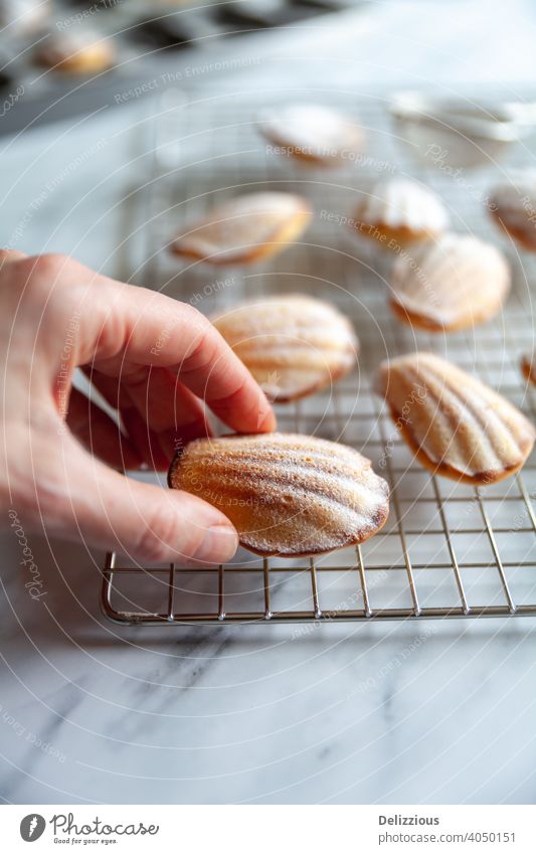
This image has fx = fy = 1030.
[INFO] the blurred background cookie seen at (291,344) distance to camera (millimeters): 408
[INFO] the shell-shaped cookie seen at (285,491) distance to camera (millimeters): 328
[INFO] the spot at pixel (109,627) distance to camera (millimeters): 329
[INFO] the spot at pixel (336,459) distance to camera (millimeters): 341
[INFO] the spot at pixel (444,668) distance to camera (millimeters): 321
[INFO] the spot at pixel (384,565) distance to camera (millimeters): 342
